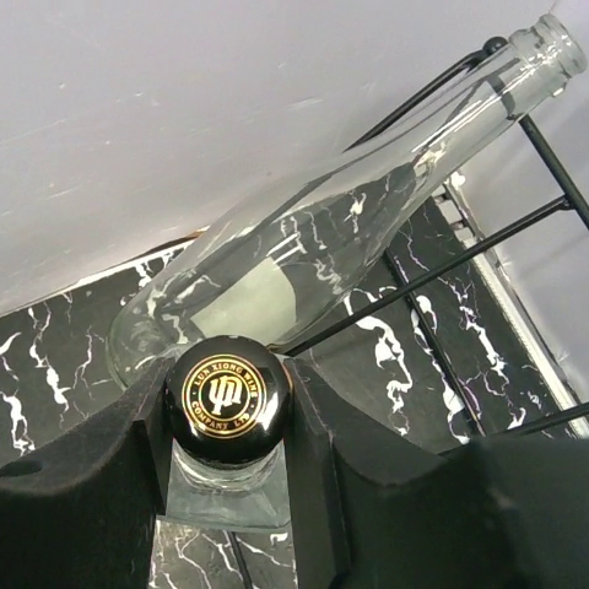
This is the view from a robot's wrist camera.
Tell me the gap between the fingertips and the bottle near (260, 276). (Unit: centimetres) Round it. 19
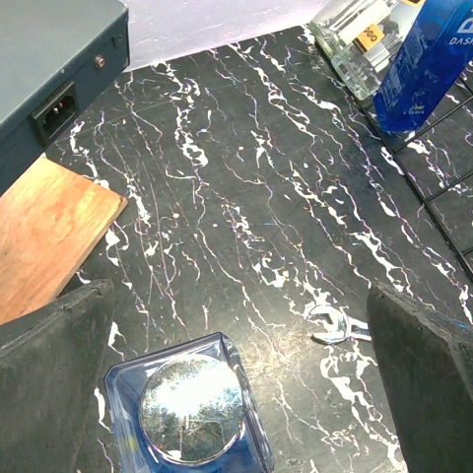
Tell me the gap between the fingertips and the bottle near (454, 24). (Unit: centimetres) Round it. 43
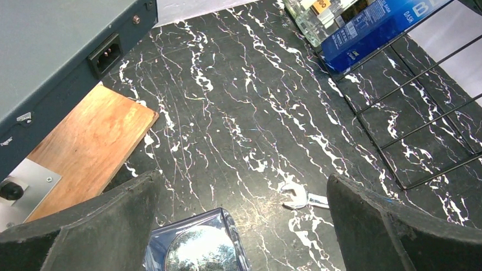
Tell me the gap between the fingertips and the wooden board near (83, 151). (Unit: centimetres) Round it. 40
